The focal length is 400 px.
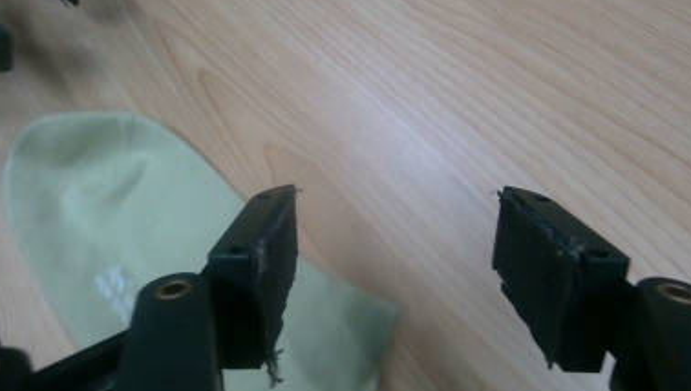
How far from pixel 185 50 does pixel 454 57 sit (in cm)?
13.8

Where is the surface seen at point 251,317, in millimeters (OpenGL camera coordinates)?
(-17, -22, -73)

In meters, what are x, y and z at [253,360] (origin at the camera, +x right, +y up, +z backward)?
(-0.017, -0.031, -0.076)

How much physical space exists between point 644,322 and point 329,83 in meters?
0.161

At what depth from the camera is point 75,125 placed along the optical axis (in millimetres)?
177

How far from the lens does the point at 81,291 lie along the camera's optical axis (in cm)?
15.7

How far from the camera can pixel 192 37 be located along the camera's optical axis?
0.698 feet

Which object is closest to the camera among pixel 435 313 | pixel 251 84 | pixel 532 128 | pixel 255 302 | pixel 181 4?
pixel 255 302

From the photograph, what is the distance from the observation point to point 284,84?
19.4cm

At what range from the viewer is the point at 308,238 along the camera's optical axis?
0.525 ft

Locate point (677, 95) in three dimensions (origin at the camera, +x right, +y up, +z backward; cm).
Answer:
(15.1, 4.5, -17.5)

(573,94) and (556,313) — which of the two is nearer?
(556,313)

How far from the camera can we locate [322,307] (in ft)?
0.475

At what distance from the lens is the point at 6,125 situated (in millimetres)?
197

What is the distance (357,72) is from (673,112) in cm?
14.4

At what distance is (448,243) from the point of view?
6.08 inches

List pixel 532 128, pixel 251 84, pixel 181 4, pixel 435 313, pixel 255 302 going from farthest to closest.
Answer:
pixel 181 4 > pixel 251 84 > pixel 532 128 > pixel 435 313 > pixel 255 302

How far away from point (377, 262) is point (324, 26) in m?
0.129

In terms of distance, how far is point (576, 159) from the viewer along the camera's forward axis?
166 millimetres

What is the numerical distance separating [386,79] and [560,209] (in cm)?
12.4

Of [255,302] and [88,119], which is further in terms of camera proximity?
[88,119]
